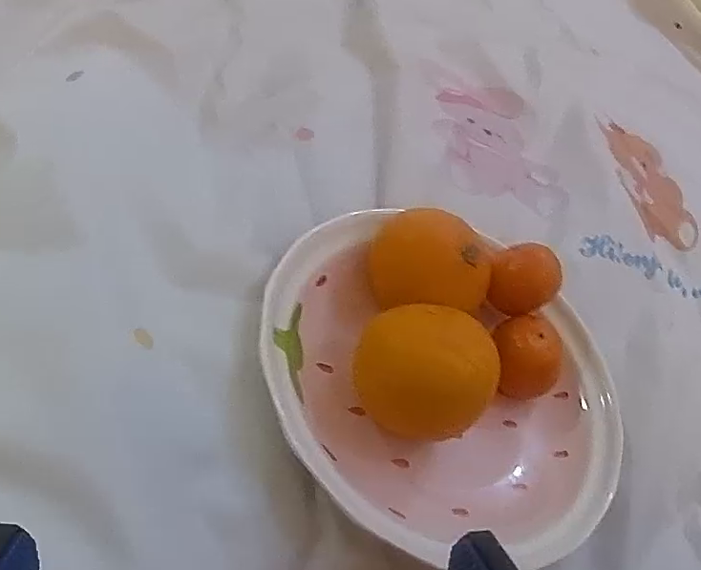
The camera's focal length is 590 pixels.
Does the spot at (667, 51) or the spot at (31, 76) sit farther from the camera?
My answer is the spot at (667, 51).
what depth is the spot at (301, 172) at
Roughly 0.328 m from the viewpoint.
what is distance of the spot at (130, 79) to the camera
0.318 m, roughly.
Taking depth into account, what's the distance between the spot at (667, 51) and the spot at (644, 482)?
0.684 m or so.
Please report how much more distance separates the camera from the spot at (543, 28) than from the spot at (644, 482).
It's 0.287 m farther away.
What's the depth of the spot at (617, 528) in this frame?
It's about 0.269 m away.
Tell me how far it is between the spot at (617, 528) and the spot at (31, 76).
0.408 m or so.
